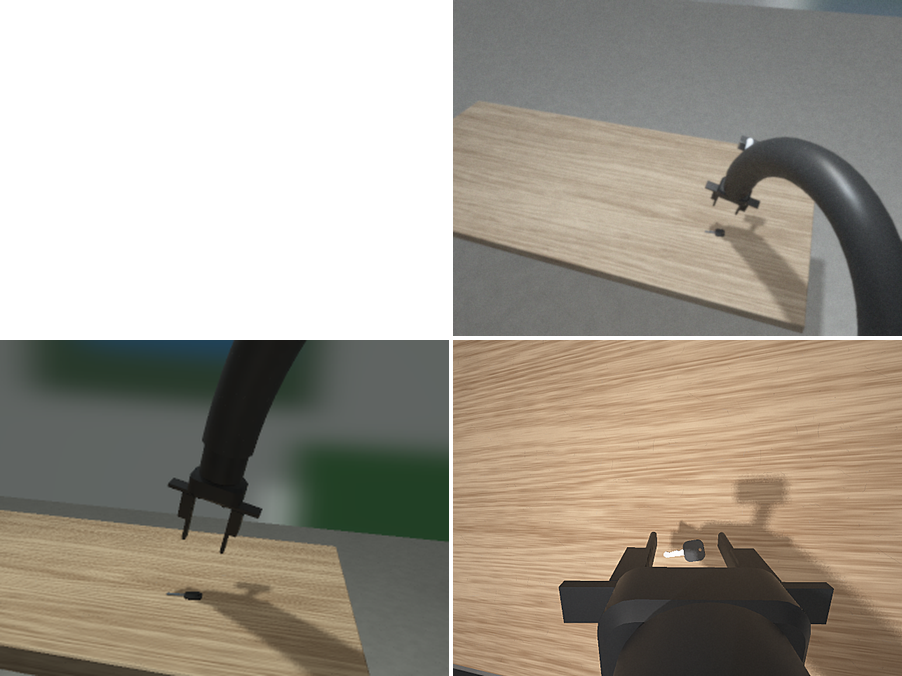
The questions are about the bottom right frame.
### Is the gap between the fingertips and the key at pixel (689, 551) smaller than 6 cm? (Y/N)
N

